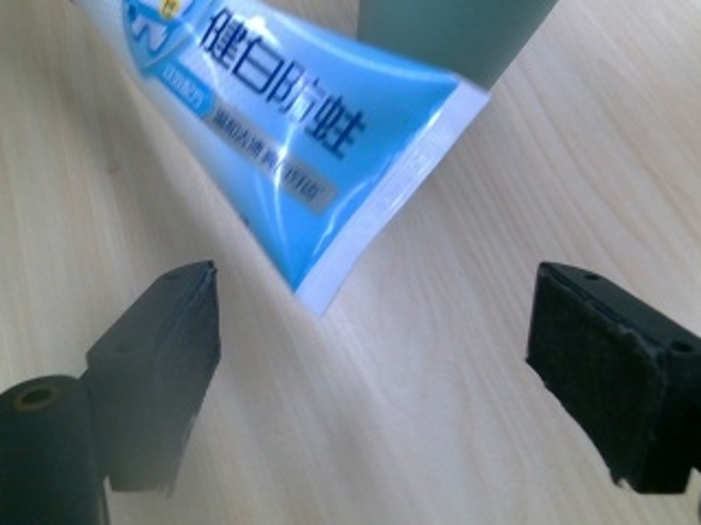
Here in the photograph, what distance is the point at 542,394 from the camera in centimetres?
19.7

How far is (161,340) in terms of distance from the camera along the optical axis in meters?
0.070

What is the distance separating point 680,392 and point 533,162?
0.191m

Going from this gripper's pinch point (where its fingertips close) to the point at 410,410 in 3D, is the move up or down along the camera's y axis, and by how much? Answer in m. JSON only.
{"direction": "down", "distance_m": 0.049}

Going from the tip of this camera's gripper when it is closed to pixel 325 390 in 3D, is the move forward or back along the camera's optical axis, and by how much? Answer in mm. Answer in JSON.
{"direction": "forward", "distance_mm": 72}

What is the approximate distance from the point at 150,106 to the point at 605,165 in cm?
22.9

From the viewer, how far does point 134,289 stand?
18.8 centimetres

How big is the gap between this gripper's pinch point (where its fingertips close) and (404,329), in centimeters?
9.0

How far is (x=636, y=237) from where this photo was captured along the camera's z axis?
0.763 feet

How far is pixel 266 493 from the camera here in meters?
0.168

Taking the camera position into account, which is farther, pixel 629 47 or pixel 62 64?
pixel 629 47

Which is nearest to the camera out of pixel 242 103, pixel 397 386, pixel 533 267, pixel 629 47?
pixel 242 103

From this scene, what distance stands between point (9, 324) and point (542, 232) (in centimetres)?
22.9

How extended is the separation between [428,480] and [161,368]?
140 mm

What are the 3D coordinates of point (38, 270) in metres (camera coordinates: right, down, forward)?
(-0.126, 0.003, 0.186)

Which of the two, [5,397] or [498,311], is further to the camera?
[498,311]

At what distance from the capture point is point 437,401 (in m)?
0.190

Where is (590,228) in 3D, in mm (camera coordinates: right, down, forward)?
(114, -16, 231)

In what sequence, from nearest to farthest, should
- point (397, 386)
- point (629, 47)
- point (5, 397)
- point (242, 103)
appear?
1. point (5, 397)
2. point (242, 103)
3. point (397, 386)
4. point (629, 47)

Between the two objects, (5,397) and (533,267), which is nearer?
(5,397)

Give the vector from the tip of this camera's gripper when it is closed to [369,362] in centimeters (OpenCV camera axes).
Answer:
(0.3, 3.2, 7.9)

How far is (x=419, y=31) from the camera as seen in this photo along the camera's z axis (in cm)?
18.7

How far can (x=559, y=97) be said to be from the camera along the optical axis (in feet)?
0.858

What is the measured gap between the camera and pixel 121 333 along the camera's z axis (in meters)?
0.071

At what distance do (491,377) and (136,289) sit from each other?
0.488 feet

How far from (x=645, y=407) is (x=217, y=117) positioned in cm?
10.8

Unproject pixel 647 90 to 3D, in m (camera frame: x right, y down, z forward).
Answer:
(0.167, -0.097, 0.274)
